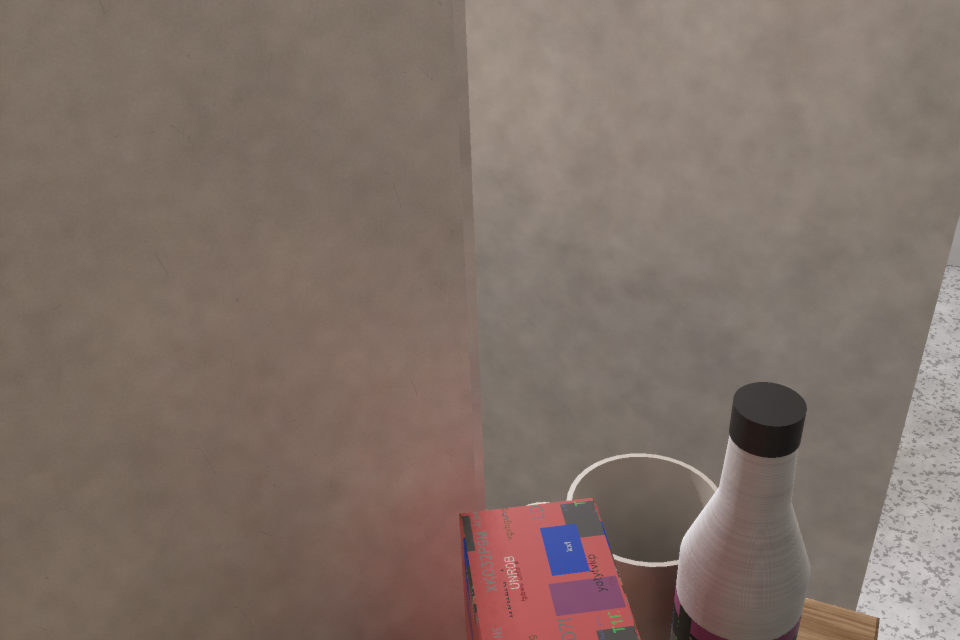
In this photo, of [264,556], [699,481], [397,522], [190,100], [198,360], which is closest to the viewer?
[190,100]

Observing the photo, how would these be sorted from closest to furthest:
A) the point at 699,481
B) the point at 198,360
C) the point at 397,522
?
the point at 198,360 < the point at 397,522 < the point at 699,481

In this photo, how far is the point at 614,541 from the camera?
63.0cm

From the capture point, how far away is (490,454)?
1.090 metres

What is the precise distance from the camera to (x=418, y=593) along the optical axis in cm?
49.7

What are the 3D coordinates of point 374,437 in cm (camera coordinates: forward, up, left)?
(43.1, -5.1, 4.6)

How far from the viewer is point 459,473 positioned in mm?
471

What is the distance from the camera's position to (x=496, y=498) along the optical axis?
1123 millimetres

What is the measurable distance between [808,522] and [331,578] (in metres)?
0.644

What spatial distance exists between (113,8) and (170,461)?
170 millimetres

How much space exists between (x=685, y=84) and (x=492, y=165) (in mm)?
192

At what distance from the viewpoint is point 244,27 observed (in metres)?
0.318

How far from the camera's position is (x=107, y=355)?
13.60 inches

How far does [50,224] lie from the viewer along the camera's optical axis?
1.030 ft

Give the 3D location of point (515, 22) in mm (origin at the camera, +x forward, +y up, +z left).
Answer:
(814, 244, -29)

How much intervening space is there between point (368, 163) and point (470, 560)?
0.528ft

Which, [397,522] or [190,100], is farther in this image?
[397,522]

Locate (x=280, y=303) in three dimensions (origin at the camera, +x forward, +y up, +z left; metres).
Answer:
(0.374, 0.006, 0.075)

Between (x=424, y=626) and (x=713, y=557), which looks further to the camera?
(x=424, y=626)

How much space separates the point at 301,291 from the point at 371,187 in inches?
1.87

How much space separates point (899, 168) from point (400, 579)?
0.508m

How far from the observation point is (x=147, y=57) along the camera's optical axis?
306 mm
